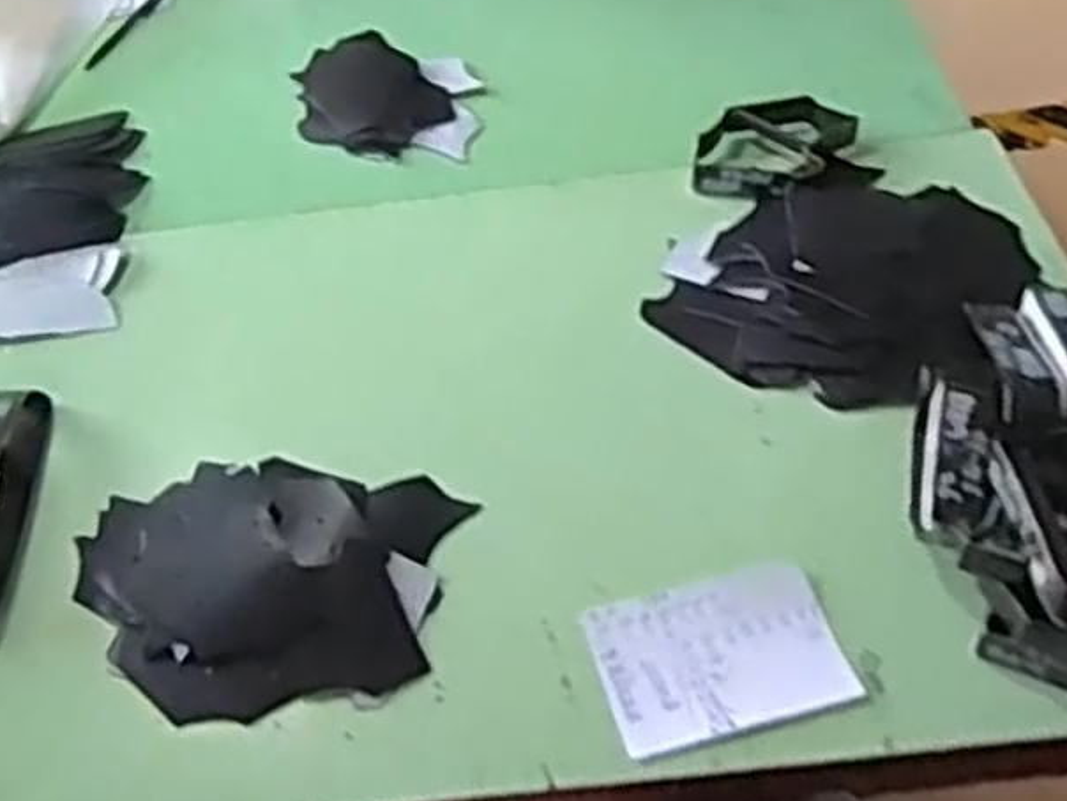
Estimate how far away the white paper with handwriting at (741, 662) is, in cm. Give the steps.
Opposite edges: (603, 691), (832, 626)
Physical size ≈ 15.7 cm
Apparent size = √((832 - 603)² + (691 - 626)²) = 238 px
Focal length ≈ 1290 px
Distance from the camera = focal length · physical size / apparent size = 1290 · 15.7 / 238 = 85.1 cm
